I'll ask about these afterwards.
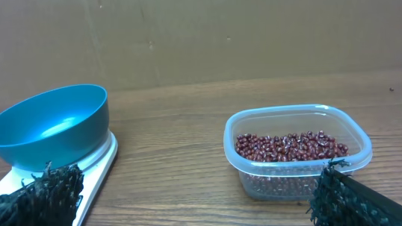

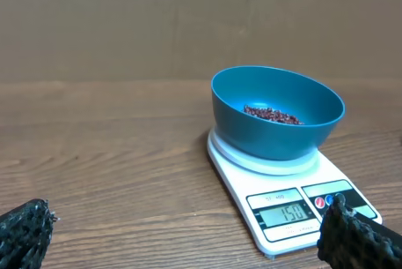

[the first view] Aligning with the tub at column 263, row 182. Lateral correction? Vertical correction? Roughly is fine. 7 cm to the right, 13 cm down
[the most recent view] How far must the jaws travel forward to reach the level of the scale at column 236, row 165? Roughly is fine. 22 cm
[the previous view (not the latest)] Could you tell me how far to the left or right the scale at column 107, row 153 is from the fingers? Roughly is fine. 15 cm to the left
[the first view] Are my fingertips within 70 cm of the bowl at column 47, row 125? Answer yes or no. yes
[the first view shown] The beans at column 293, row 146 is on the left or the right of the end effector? right
